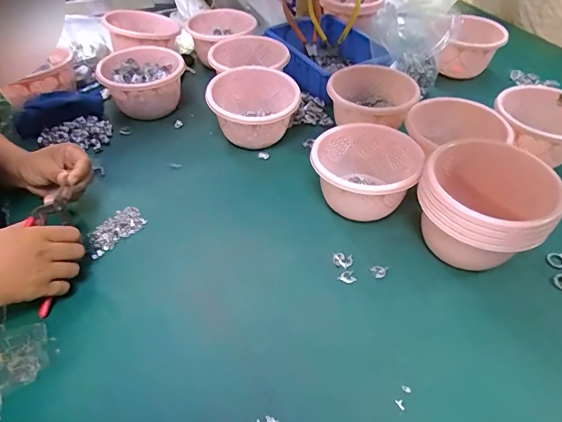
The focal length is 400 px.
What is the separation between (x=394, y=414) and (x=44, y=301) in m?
0.408

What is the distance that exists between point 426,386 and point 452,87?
68.2 cm

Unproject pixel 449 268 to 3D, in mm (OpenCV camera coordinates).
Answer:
(221, 75, 524)

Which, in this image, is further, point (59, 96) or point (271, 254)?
point (59, 96)

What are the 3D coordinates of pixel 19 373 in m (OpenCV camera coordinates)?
(-0.279, 0.173, 0.425)

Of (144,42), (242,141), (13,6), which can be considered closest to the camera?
(242,141)

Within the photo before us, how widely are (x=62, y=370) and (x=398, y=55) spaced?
2.509ft

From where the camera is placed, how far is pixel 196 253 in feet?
1.736

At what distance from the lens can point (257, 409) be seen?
0.401m

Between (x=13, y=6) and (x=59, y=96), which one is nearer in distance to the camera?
(x=59, y=96)

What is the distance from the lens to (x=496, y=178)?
0.508 meters

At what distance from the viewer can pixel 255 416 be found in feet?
1.302

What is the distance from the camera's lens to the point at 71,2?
3.058 feet

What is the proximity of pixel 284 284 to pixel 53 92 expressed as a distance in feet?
1.815

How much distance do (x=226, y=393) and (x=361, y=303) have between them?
0.187 meters

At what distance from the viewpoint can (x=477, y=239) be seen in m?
0.469

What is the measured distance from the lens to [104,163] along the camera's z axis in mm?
672

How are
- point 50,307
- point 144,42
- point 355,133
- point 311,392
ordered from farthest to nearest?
point 144,42 > point 355,133 > point 50,307 > point 311,392

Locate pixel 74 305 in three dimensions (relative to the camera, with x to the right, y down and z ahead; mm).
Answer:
(-250, 115, 483)

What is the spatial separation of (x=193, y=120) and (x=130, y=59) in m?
0.157

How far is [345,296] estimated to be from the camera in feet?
1.617

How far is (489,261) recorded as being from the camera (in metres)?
0.495

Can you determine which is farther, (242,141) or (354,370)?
(242,141)
